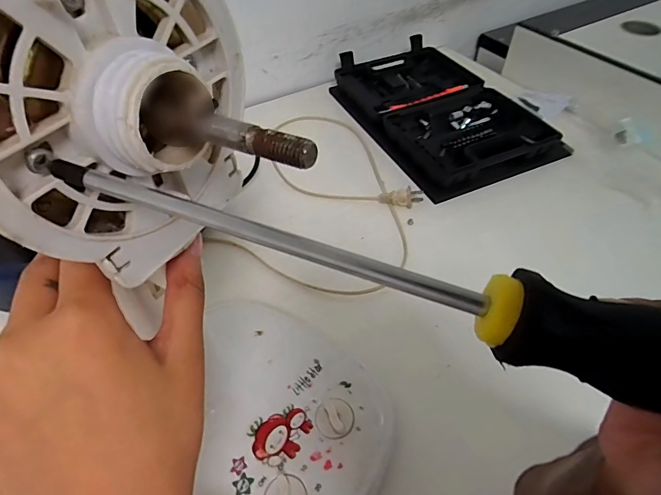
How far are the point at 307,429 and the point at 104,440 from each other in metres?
0.205

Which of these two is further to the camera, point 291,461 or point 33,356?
point 291,461

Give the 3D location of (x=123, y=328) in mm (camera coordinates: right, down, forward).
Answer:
(-77, 30, 153)

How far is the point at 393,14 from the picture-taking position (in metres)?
0.767

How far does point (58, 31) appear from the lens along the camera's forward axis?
0.354 ft

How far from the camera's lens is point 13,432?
140 millimetres

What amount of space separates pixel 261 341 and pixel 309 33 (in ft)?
1.949

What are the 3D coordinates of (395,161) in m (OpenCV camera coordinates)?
(0.098, -0.131, 0.621)

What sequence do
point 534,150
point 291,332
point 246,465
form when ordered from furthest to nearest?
point 534,150
point 291,332
point 246,465

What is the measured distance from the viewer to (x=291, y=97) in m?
0.769

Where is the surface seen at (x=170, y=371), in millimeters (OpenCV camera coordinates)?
(-63, 49, 163)

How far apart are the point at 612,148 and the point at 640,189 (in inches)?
4.93

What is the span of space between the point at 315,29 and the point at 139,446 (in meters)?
0.756

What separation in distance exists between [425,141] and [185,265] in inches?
19.34

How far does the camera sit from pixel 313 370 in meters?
0.356

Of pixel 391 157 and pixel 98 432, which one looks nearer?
pixel 98 432

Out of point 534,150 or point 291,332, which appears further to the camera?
point 534,150

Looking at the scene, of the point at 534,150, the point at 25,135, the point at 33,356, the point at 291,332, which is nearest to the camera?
the point at 25,135

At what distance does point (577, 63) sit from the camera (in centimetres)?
67.3

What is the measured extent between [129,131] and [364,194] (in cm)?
46.9

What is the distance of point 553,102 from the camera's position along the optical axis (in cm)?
72.4

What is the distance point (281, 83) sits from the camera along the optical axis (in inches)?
29.15

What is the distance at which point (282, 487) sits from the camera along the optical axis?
0.969 ft
